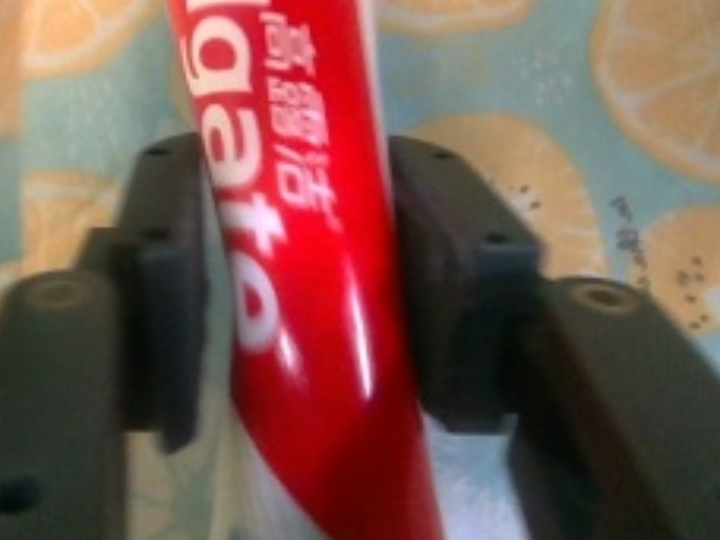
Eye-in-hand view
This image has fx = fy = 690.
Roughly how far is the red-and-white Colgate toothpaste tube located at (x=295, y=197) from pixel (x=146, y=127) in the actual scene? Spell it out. Sixty-four millimetres
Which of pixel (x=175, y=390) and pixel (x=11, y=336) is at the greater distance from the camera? Pixel (x=175, y=390)
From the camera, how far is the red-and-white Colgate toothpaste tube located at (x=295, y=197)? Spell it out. Eighty-five millimetres
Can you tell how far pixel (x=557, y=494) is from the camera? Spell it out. Seventy-six millimetres
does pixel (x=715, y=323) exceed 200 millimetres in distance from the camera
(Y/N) N
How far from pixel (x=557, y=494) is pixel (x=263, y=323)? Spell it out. Thirty-eight millimetres
